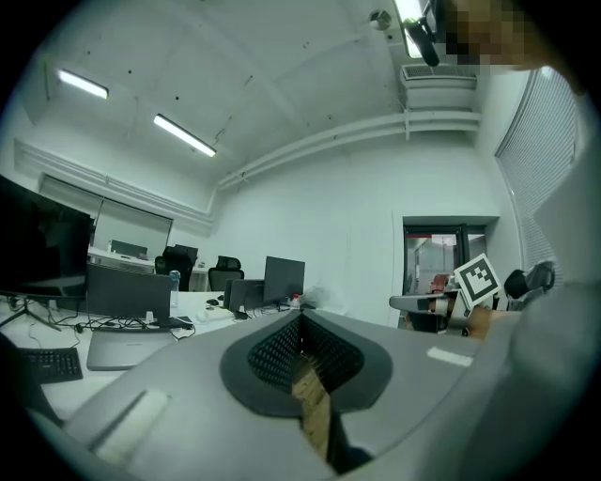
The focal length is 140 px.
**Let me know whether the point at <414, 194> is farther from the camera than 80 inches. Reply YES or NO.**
NO

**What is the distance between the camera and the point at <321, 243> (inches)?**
70.0 inches

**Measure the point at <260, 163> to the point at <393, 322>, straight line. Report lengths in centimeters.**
312.6 centimeters

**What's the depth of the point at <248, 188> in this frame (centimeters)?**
305.8 centimeters

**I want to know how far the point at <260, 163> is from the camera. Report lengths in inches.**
97.8 inches

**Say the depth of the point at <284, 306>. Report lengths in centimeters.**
126.3 centimeters

